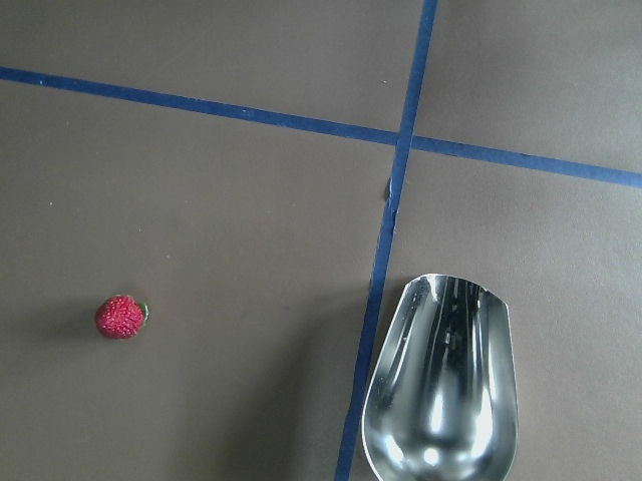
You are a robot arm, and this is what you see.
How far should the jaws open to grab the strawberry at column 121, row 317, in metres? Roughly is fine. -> 0.04 m
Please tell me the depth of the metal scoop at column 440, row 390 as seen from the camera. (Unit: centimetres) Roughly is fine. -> 31 cm
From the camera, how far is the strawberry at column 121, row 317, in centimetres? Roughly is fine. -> 32 cm
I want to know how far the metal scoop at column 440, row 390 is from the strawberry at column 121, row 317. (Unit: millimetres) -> 225 mm
